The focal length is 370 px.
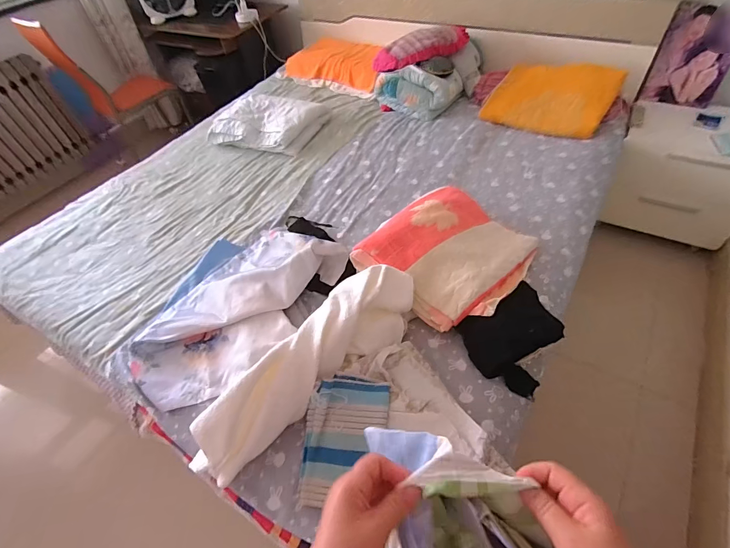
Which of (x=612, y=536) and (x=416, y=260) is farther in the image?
(x=416, y=260)

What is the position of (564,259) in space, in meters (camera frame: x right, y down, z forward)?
(0.628, -0.046, 1.160)

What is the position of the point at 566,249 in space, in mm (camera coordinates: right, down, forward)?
(653, -79, 1190)

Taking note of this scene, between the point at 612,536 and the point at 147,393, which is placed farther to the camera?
the point at 147,393

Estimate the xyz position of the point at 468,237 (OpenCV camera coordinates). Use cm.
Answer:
(29.1, -10.4, 103.5)

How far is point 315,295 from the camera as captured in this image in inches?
42.39

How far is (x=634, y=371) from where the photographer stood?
1.42m

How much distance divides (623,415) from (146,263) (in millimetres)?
1785

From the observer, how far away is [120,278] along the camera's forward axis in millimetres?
1205

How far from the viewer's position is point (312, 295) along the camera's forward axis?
1.08 meters

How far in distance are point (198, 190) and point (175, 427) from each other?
38.20 inches

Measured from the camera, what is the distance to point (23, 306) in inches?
45.42

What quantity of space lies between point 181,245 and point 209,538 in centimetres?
171.4

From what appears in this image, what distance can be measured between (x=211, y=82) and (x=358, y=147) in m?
1.31

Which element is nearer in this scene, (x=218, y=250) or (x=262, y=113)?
(x=218, y=250)

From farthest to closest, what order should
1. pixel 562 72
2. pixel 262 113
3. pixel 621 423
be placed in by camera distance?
pixel 262 113 → pixel 562 72 → pixel 621 423

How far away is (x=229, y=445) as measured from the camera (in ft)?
2.42

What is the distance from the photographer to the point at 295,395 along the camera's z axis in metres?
0.81

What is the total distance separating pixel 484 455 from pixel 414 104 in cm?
149.3

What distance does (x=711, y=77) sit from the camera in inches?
63.44

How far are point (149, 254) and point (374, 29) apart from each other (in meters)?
2.00

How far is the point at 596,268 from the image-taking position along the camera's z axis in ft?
5.62

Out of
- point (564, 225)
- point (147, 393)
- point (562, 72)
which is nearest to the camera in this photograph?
point (147, 393)
